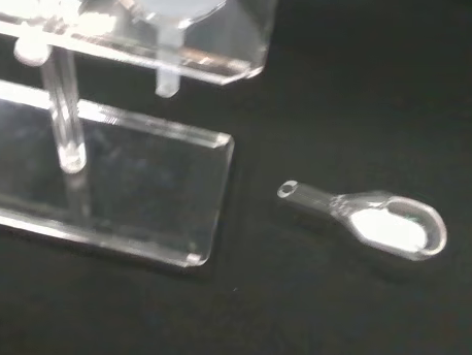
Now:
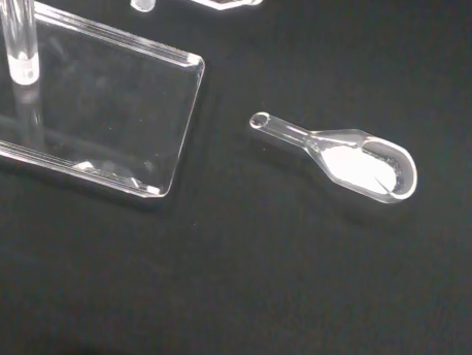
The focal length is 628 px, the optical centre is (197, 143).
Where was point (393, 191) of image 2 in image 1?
[423, 248]
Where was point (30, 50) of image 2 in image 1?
[77, 140]
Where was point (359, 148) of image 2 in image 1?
[384, 208]
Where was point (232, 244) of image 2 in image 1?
[271, 306]
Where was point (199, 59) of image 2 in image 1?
[228, 138]
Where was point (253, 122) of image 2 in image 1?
[281, 191]
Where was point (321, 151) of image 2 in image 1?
[348, 214]
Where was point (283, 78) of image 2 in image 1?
[307, 149]
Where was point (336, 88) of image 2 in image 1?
[358, 154]
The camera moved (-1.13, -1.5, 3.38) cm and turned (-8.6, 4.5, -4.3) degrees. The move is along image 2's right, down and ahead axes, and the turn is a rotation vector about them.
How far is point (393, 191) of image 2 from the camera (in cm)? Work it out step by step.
Match in image 1: (423, 248)
Lens distortion: small
Without the rotation = (423, 248) rotated by (8.6, -4.5, 4.3) degrees = (361, 166)
Disparity in x = 361 - 393 = -32 px
Pixels from centre = 361 - 197 = 164 px
Depth = (focal length * move right - pixels from centre * move ahead) / disparity = (628 * (-1.13) - 164 * 3.38) / (-32) = (-709.64 - 554.32) / (-32) = -1263.96 / (-32) = 39.5 cm
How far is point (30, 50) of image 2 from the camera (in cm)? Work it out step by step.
Match in image 1: (77, 140)
Lens distortion: small
Without the rotation = (77, 140) rotated by (8.6, -4.5, 4.3) degrees = (27, 33)
Disparity in y = 33 - 50 = -17 px
Pixels from centre = 33 - 143 = -110 px
Depth = (focal length * move down - pixels from centre * move ahead) / disparity = (628 * (-1.5) - (-110) * 3.38) / (-17) = (-942 - (-371.8)) / (-17) = -570.2 / (-17) = 33.5 cm
